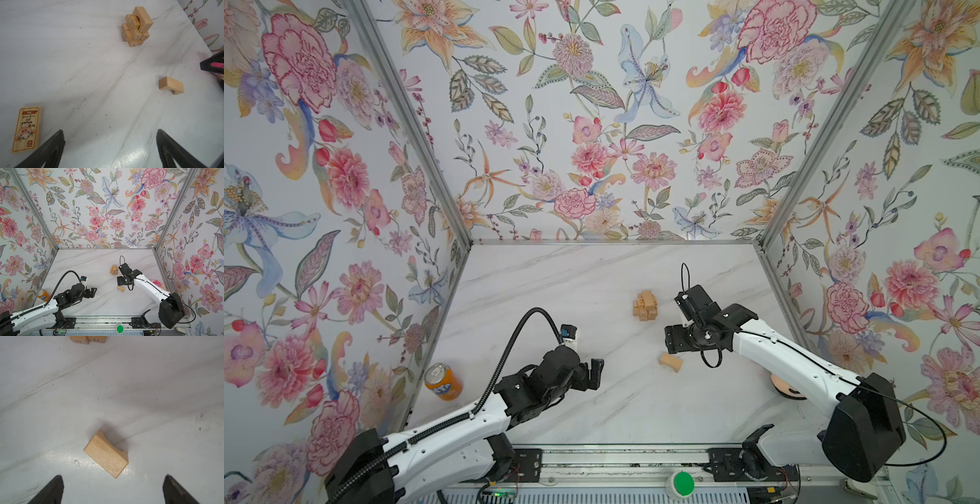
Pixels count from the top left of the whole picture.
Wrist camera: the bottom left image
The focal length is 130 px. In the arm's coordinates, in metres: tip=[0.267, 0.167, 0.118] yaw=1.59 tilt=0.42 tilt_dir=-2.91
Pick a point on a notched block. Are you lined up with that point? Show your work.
Notched block: at (105, 453)
Spot straight below the gripper: (117, 440)
Offset right in the picture ~ -0.014 m
Offset up in the picture ~ -0.009 m
Picture right, in the arm's axes = (cos(yaw), sin(yaw)) = (cos(1.59), sin(1.59)) = (-0.019, 1.000)
Picture up, in the arm's axes = (-sin(yaw), cos(yaw)) = (-1.000, -0.019)
Move = offset right * picture right + offset up * picture up = -0.014 * (-0.019, 1.000) + (-0.009) * (-1.000, -0.019) = (0.009, -0.014) m
New position = tip + move = (0.267, 0.167) + (0.009, -0.014) = (0.276, 0.153) m
Distance to move = sqrt(0.009**2 + (-0.014)**2) = 0.017 m
Lined up (within 0.02 m)? 0.017 < 0.02, so yes
